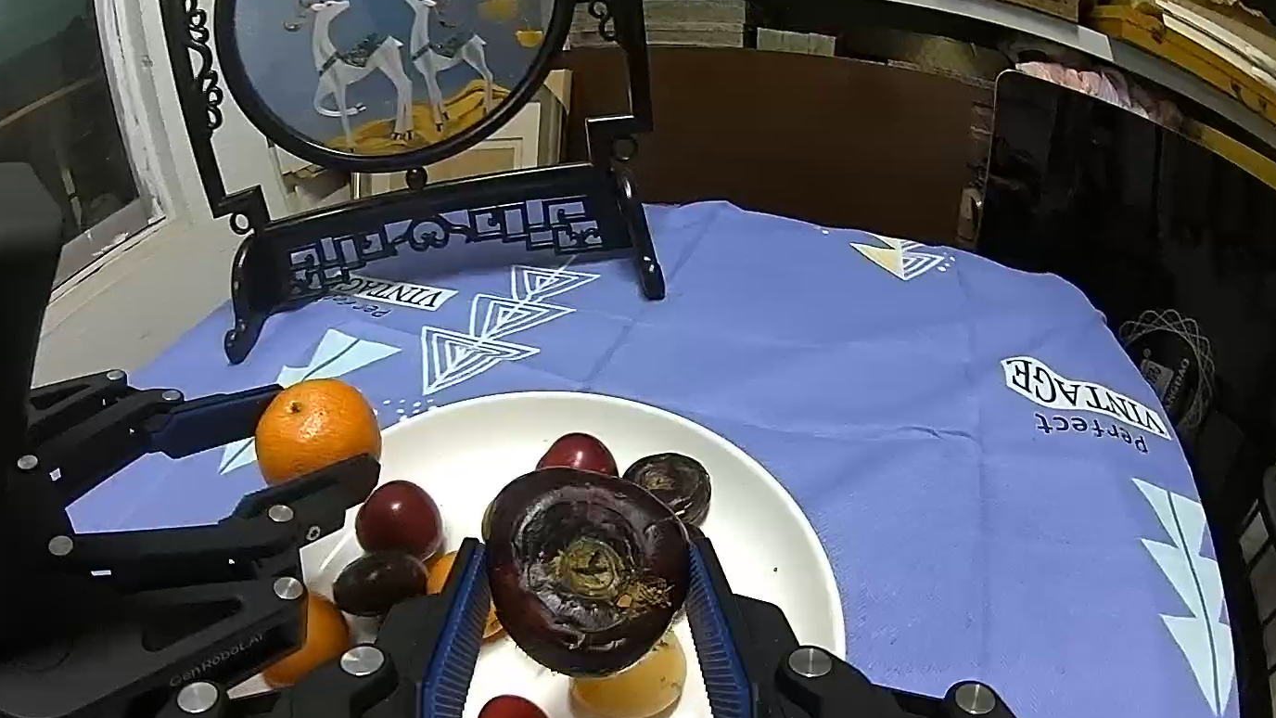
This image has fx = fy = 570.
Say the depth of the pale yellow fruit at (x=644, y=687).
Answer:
~18.0 centimetres
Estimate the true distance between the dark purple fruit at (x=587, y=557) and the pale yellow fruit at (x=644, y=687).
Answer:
~9.9 centimetres
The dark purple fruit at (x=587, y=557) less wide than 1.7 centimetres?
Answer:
no
